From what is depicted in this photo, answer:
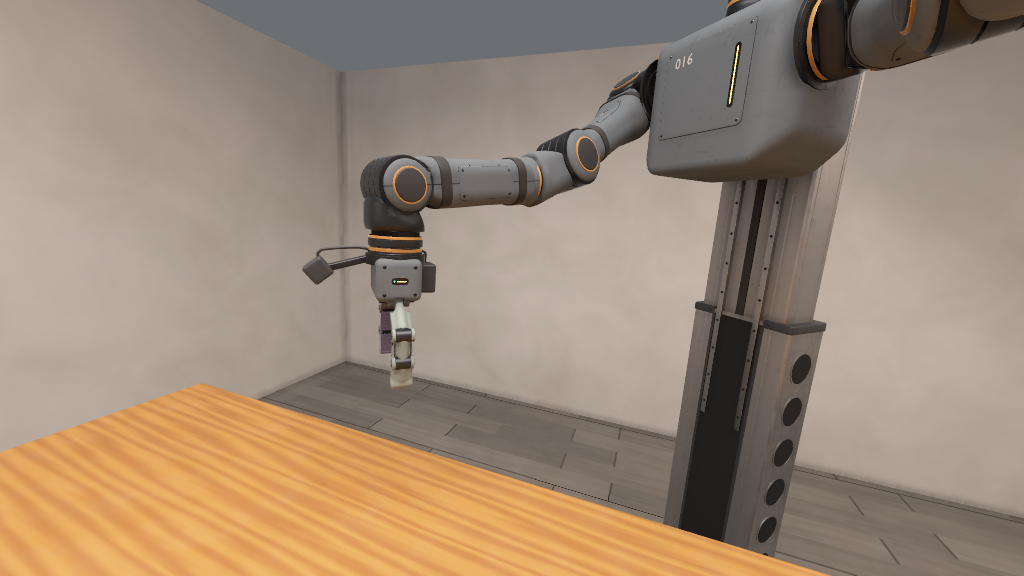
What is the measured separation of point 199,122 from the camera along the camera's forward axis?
171.9 cm

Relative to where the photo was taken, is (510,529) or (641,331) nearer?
(510,529)

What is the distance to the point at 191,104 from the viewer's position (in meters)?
1.682

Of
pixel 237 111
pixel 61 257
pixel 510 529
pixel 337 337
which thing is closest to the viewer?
pixel 510 529

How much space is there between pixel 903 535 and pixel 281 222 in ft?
10.463

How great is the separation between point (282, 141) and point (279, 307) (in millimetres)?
940

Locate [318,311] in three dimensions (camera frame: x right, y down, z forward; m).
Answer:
(-1.270, 0.154, 2.478)

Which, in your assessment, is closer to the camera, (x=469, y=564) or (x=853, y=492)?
(x=469, y=564)

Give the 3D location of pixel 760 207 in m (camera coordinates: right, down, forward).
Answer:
(0.468, -0.151, 0.710)

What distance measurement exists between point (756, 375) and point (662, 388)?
4.521 ft

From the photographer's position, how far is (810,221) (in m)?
0.652

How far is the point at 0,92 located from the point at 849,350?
3.309 meters

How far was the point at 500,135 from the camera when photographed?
2110 mm

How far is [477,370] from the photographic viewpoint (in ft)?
7.840

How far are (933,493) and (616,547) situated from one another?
223.0cm

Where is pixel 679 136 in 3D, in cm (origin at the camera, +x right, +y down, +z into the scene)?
(28.5, -25.8, 64.3)

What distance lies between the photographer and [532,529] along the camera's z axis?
446 millimetres

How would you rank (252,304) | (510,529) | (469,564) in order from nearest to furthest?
(469,564) → (510,529) → (252,304)

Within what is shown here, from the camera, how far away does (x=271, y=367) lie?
220.6cm

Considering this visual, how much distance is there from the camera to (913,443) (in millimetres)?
1668

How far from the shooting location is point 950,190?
1.505m

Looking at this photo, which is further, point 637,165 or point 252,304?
point 252,304

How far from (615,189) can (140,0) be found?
7.010ft
